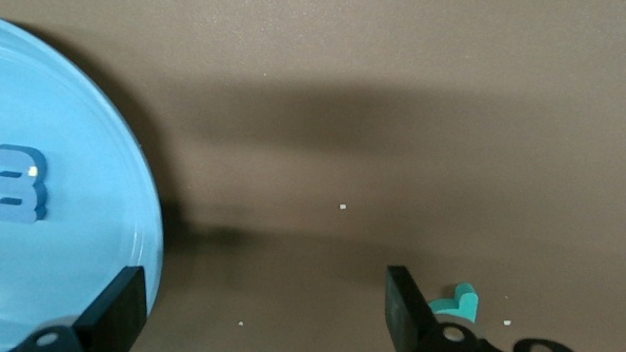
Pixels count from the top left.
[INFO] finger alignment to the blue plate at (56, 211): Left by 106 mm, up by 15 mm
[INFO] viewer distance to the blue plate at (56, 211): 199 mm
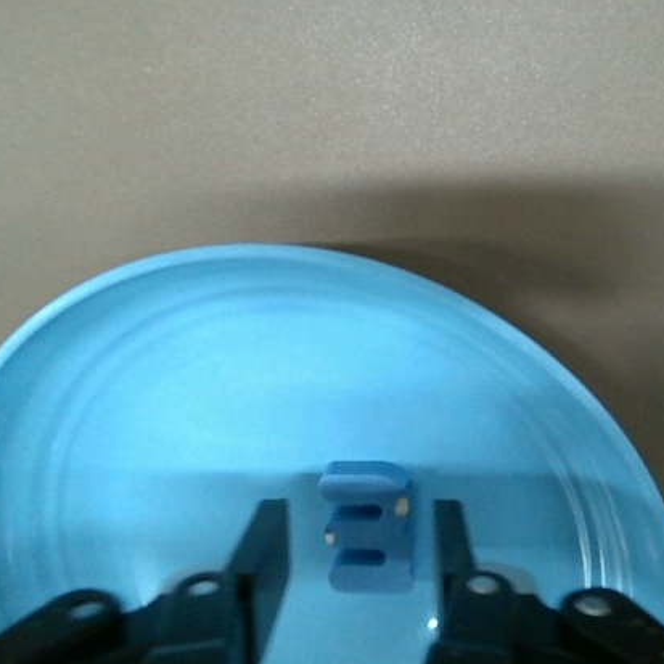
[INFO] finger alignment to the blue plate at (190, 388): Left by 45 mm, up by 38 mm
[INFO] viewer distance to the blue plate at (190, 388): 167 mm
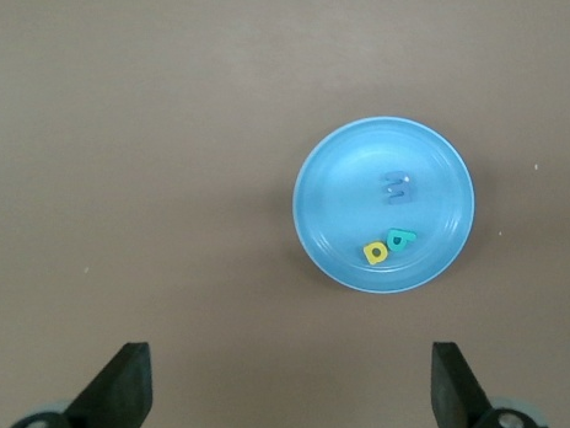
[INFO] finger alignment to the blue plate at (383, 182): Right by 78 mm, up by 18 mm
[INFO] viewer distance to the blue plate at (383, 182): 535 mm
